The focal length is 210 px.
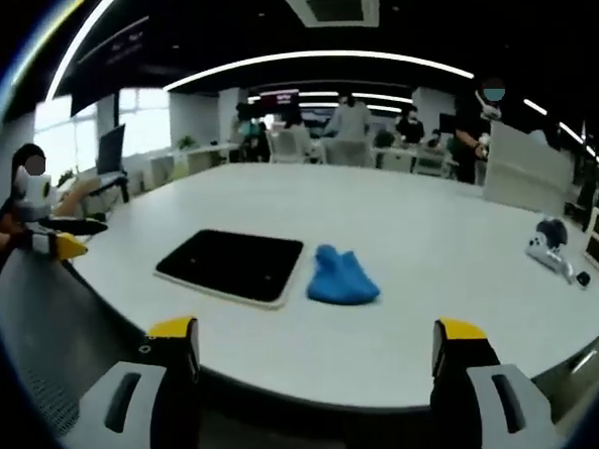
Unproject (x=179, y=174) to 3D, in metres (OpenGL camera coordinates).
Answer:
(-2.337, 0.983, -3.601)

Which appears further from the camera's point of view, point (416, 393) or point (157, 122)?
point (157, 122)

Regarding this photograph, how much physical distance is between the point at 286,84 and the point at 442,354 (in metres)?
6.77

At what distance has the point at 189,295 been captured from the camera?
0.26 meters

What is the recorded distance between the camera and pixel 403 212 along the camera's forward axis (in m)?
0.52

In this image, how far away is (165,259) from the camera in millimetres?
320

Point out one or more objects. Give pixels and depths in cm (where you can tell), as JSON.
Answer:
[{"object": "cloth", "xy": [340, 276], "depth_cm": 26.8}, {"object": "mirror", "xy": [231, 263]}]

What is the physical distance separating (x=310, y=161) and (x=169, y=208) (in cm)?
188.5

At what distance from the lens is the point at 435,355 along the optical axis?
72 millimetres

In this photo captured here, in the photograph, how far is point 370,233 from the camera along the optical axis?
1.363 ft

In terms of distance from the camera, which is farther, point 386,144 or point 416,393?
point 386,144

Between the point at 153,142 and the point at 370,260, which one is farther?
the point at 153,142

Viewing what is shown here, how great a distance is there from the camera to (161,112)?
421.0 centimetres

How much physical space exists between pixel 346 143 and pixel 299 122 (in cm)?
70.8

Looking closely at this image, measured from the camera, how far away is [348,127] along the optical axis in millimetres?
2327

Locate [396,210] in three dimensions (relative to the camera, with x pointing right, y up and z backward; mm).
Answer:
(264, 39, -541)

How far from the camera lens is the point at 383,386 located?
14.1 centimetres

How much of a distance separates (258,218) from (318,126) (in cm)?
604.8
